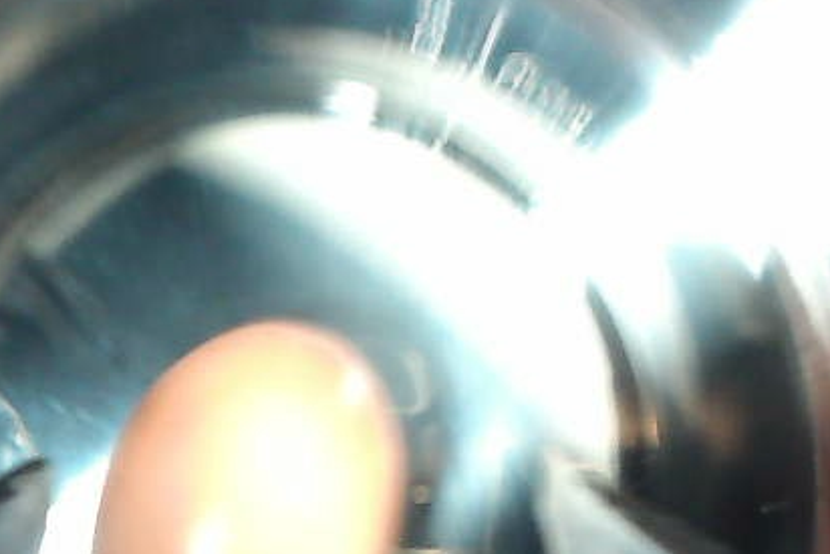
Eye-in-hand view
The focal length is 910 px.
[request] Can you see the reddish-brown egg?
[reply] Yes
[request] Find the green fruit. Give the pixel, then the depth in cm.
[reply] I'd need a view that shows the green fruit, and this one doesn't.
